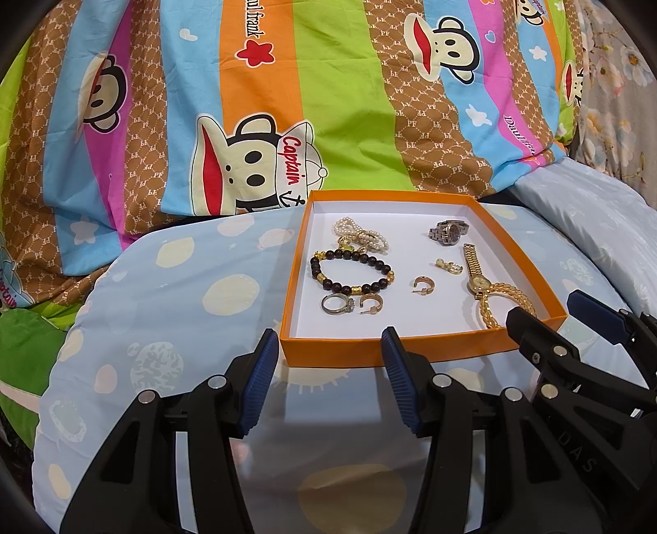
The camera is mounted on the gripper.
**Question:** What's the camera's distance to the gold watch at (476, 273)?
**Answer:** 20 cm

**Question:** how far away is the orange box at (366, 353) from the camera in this shot
**Answer:** 14 cm

**Question:** Does the striped cartoon-monkey quilt at (288, 103) sit beyond the 22 cm mark from the camera?
**Answer:** yes

**Question:** Let me know whether pixel (501, 165) is farther from the camera than 49 cm.
**Answer:** no

**Question:** Depth of the silver watch at (449, 230) from the viewer?
**Answer:** 24 cm

**Question:** how far is it pixel (223, 402) to the striped cartoon-monkey quilt at (288, 103)
**Answer:** 41 cm

**Question:** Please tell me the depth of pixel (529, 281) as seen from the camera.
**Answer:** 17 cm

